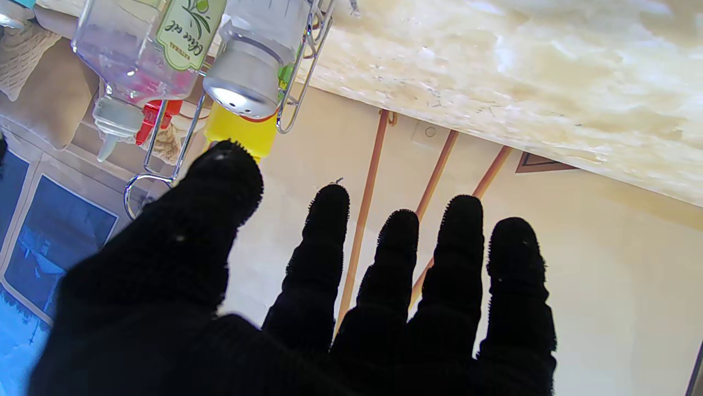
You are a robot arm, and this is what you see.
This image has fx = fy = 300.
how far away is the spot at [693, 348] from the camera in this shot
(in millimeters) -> I'd estimate 308 mm.
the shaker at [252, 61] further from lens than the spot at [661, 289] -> No.
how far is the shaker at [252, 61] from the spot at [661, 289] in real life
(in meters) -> approx 0.450 m
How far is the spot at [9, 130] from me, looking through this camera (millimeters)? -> Depth: 599 mm.
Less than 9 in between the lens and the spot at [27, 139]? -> No.
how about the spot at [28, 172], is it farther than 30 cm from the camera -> Yes.
